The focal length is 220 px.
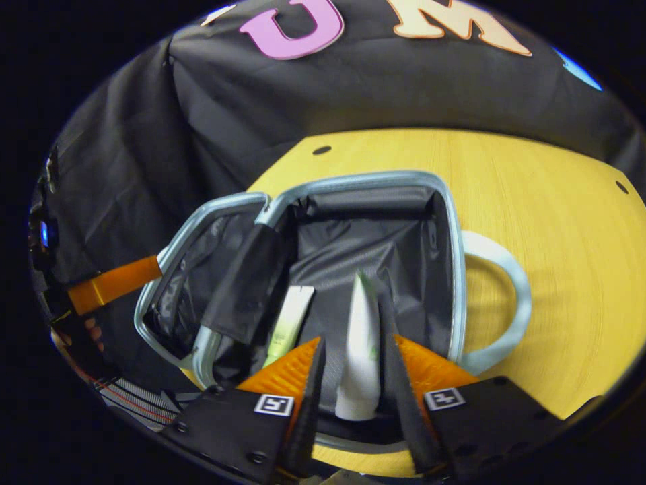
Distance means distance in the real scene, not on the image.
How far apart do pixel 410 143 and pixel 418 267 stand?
382 millimetres

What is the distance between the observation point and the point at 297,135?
0.610 m

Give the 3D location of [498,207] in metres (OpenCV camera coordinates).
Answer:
(0.269, -0.065, 0.246)

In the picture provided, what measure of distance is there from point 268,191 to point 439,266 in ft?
1.390

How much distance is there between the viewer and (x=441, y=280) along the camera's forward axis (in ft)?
0.569

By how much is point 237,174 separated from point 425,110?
2.314 ft

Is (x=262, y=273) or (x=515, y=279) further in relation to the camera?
(x=262, y=273)

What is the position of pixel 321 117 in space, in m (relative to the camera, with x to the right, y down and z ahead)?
(-0.016, -0.412, 0.530)

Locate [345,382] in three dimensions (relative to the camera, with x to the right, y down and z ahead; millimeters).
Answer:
(13, 122, 132)

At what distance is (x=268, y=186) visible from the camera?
0.511 meters

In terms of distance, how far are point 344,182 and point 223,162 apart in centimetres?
66.9

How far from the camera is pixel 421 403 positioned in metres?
0.056

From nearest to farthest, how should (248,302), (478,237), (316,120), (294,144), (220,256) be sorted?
1. (478,237)
2. (248,302)
3. (220,256)
4. (316,120)
5. (294,144)

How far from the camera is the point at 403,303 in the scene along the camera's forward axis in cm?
20.9

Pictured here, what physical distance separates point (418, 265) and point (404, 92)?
19.16 inches

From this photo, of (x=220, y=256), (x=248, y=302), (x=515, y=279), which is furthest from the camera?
(x=220, y=256)

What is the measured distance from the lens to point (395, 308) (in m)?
0.210

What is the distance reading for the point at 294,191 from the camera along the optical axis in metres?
0.319

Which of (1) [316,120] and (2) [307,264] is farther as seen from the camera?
(1) [316,120]

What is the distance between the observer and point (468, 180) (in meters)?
0.303

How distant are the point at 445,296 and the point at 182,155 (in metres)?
0.848

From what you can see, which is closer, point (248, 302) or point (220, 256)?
point (248, 302)

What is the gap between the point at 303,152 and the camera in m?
0.571
